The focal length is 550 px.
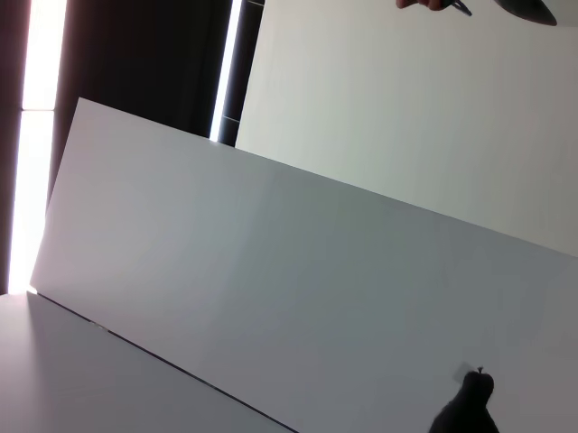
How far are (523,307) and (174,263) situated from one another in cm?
54.5

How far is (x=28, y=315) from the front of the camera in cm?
99.2

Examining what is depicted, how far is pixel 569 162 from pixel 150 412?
197.2cm

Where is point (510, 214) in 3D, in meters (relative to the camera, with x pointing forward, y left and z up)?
(2.309, -0.949, 0.020)

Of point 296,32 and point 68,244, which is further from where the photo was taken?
point 296,32

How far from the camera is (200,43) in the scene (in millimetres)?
3400

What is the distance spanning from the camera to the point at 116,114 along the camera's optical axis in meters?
1.006

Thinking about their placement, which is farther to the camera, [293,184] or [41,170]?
[41,170]

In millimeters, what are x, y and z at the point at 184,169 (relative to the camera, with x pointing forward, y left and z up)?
(939, 167, 85)

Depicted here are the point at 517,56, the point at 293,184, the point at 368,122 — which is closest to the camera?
the point at 293,184

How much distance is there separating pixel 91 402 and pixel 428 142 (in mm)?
1978

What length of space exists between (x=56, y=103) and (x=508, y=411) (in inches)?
102.53

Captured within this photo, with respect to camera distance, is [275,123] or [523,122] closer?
[523,122]

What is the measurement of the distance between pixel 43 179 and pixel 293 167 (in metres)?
2.318

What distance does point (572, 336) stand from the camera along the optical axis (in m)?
0.702

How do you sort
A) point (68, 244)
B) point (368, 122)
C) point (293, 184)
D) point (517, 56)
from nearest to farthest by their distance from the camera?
point (293, 184) → point (68, 244) → point (517, 56) → point (368, 122)

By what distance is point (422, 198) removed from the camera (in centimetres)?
248.2

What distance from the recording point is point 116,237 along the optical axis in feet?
3.258

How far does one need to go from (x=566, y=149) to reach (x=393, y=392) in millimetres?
1775

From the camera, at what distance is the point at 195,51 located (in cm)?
337.8

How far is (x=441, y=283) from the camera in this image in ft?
2.510

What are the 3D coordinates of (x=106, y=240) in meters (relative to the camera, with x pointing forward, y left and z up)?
(1.002, 0.320, -0.039)

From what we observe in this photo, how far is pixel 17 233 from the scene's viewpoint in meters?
2.771
